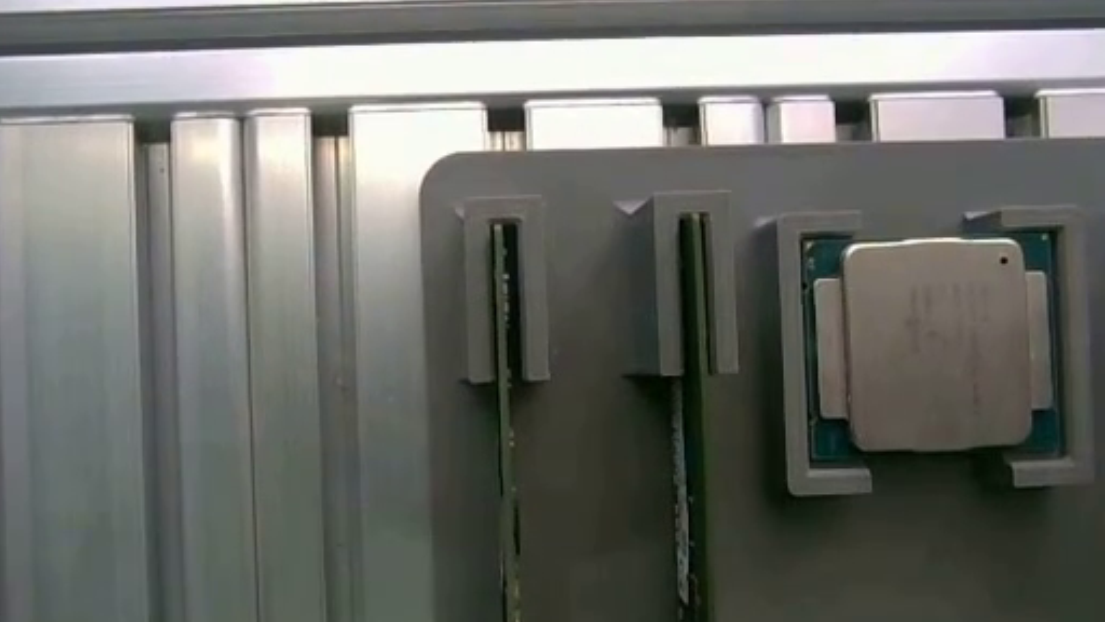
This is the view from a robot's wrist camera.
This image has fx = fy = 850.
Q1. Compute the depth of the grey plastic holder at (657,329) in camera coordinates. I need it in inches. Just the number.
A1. 6.4

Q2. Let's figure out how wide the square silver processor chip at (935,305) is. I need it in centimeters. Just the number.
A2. 3.8

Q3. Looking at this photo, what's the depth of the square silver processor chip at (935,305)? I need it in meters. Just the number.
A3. 0.172

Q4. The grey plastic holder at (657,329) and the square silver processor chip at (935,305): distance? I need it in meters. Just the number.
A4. 0.060

